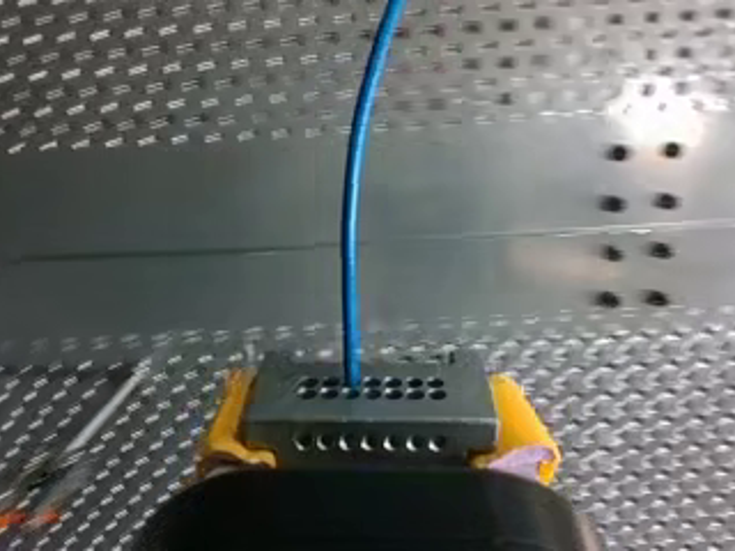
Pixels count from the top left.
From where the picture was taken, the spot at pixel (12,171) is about 0.422 m away.
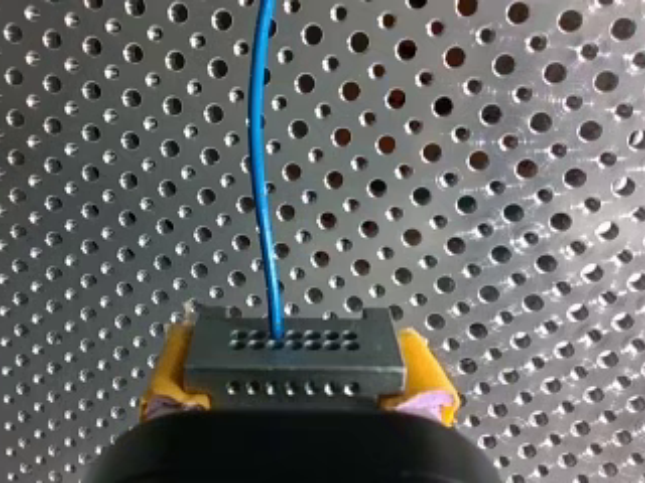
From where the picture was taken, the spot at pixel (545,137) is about 0.263 m away.
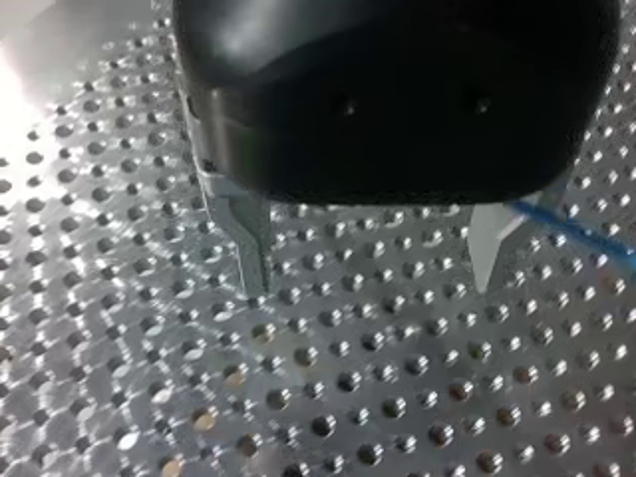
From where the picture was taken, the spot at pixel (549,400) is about 0.237 m away.
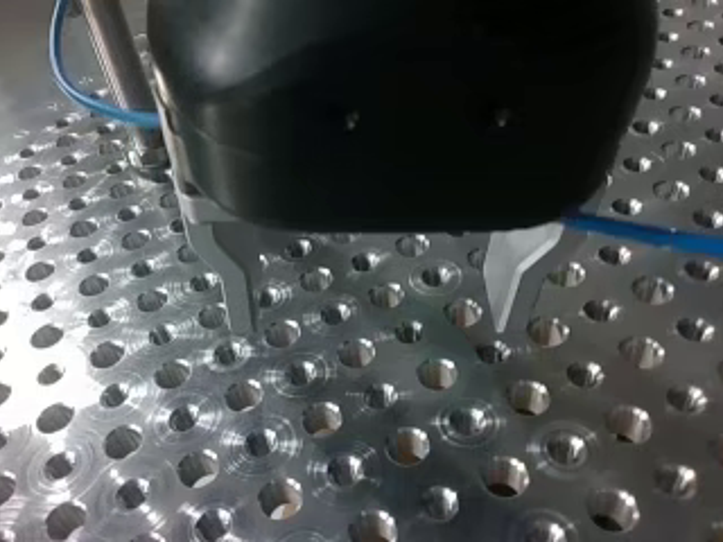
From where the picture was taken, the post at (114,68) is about 0.208 m away.
